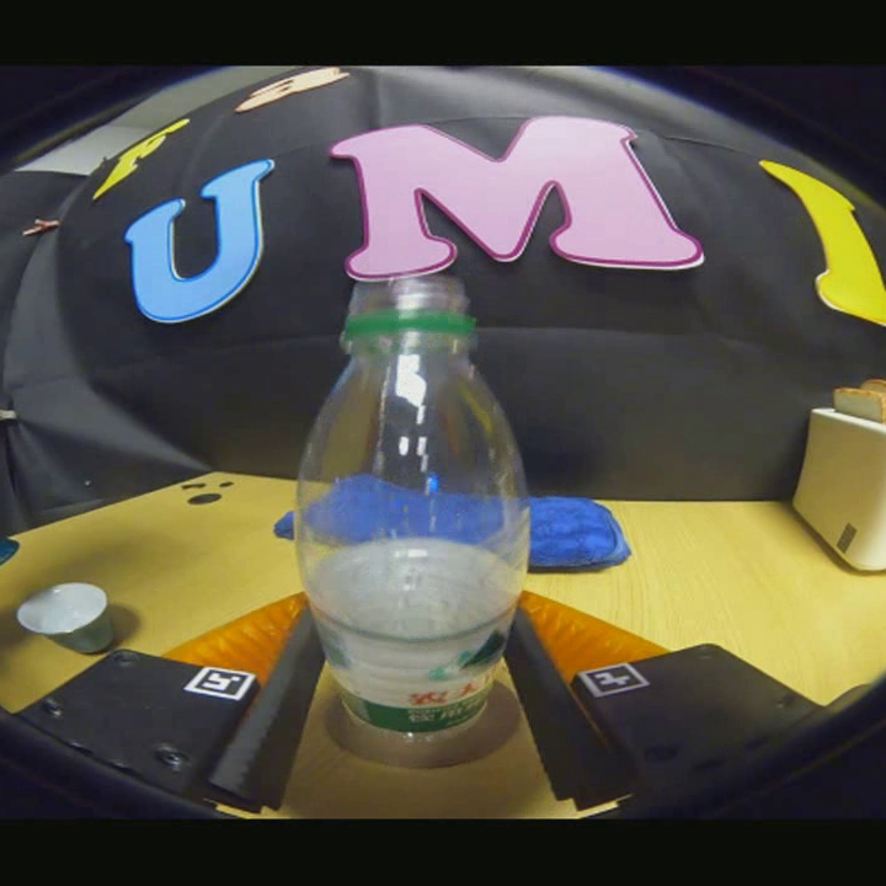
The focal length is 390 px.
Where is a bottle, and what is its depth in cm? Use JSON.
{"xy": [411, 514], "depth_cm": 8.7}
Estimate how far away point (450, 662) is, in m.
0.092
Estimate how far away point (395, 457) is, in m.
0.088
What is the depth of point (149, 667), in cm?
6.7
